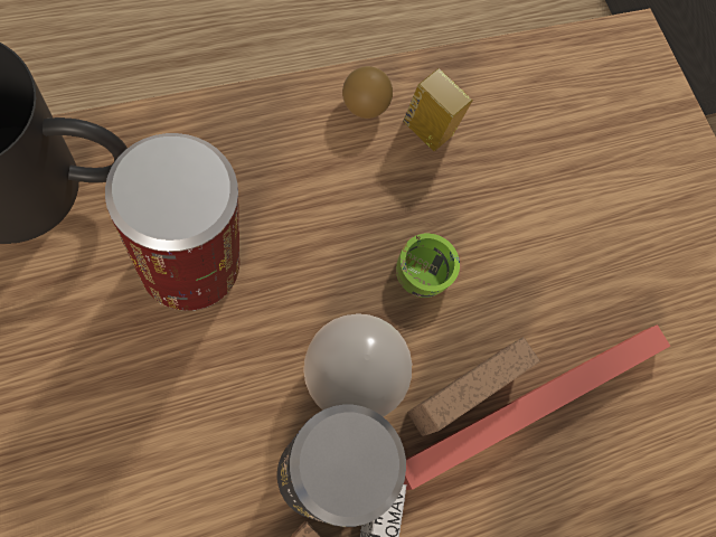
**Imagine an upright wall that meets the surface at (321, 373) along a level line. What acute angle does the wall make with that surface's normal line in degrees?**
About 52°

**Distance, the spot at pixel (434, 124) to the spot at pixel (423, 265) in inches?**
About 4 inches

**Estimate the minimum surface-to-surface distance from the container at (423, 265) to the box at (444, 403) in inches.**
About 2 inches

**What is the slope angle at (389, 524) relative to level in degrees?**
About 0°

